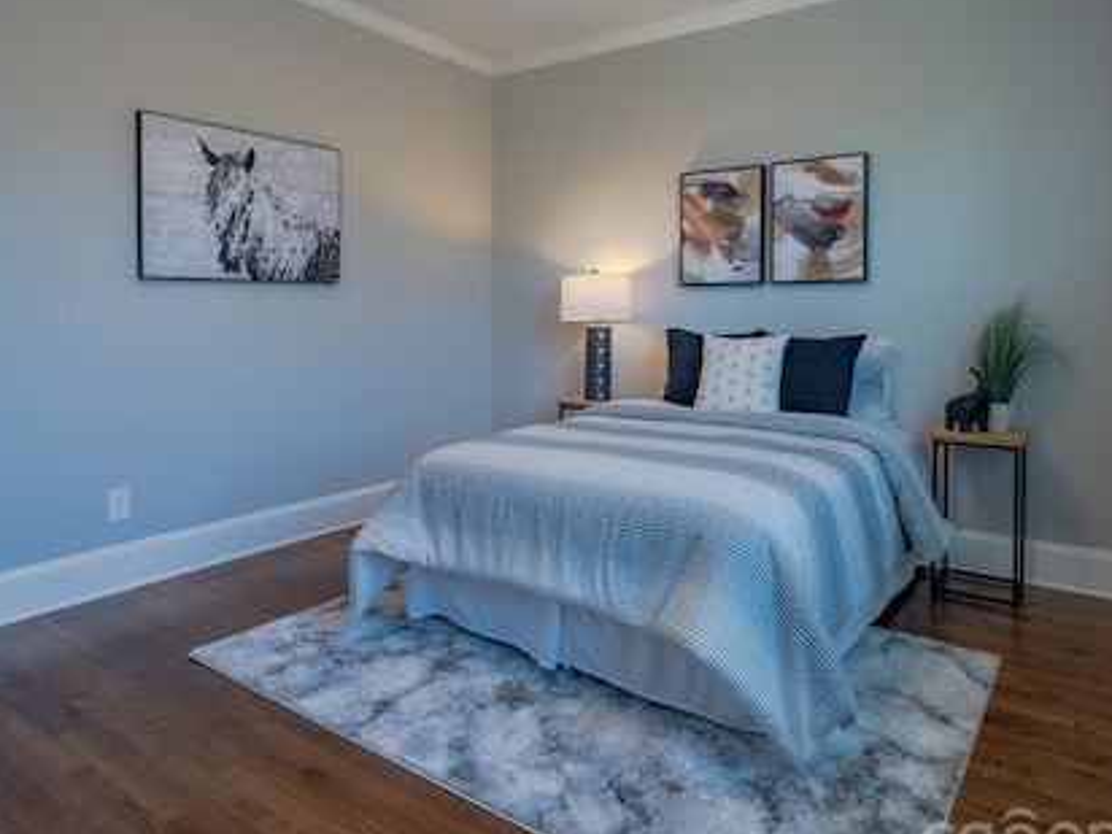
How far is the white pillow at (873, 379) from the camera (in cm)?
335.9
